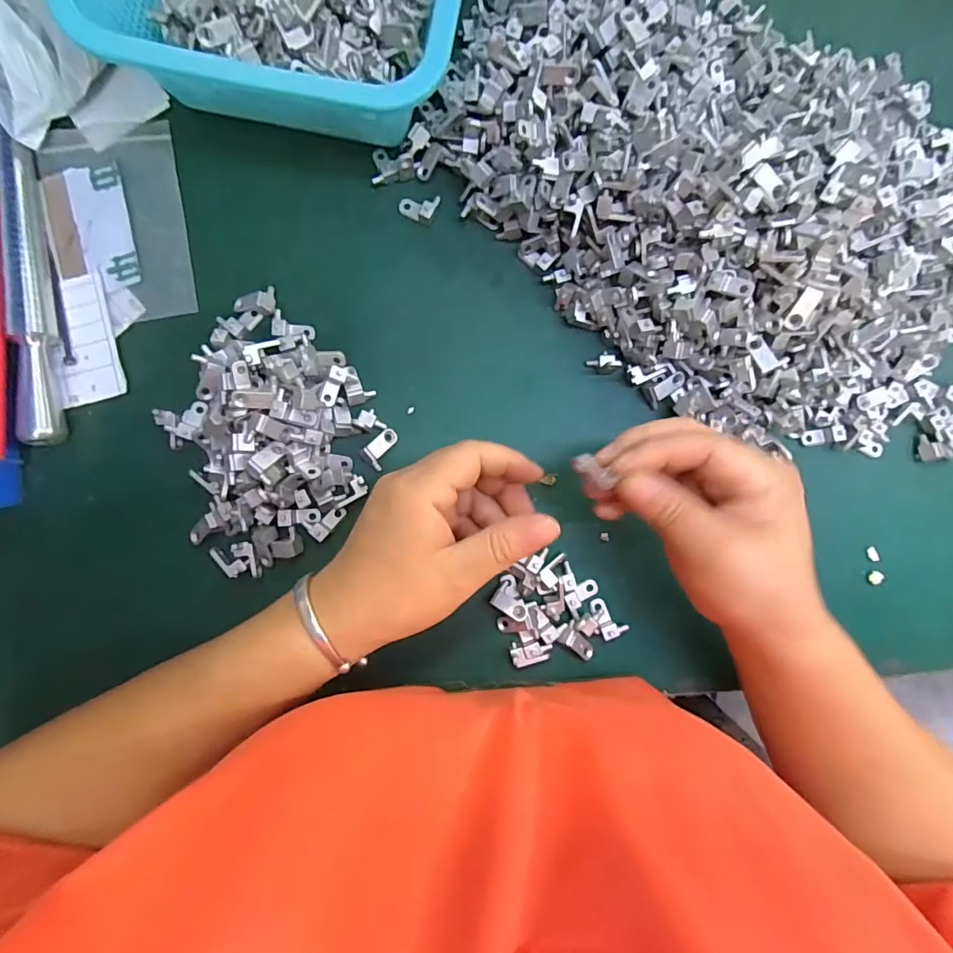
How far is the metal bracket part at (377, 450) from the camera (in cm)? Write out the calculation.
Endpoints: (368, 461), (397, 434)
Actual span ~ 2.4 cm
Span in the image = sqrt((397 - 368)**2 + (461 - 434)**2) = 40 px
Focal length ~ 500 px
Depth = focal length * actual span / span in the image = 500 * 2.4 / 40 = 30.0 cm
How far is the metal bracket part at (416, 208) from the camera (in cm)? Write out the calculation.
Endpoints: (397, 206), (440, 204)
Actual span ~ 2.6 cm
Span in the image = sqrt((440 - 397)**2 + (206 - 204)**2) = 43 px
Depth = focal length * actual span / span in the image = 500 * 2.6 / 43 = 30.2 cm
